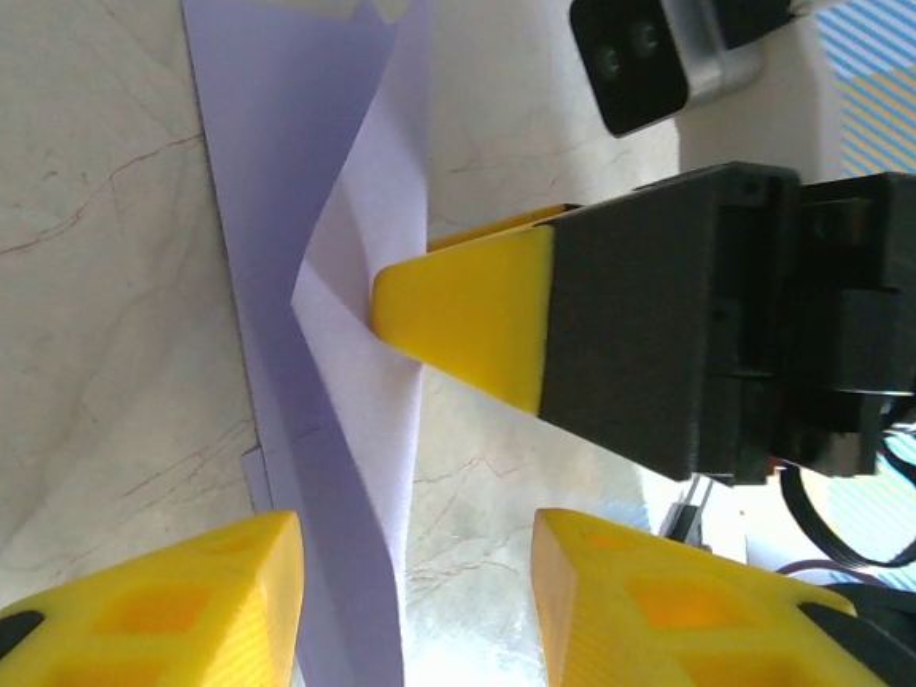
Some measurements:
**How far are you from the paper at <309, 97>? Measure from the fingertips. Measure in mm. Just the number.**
109

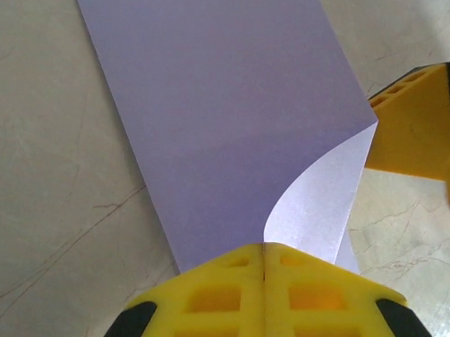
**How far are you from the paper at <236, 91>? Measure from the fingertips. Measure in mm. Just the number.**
77

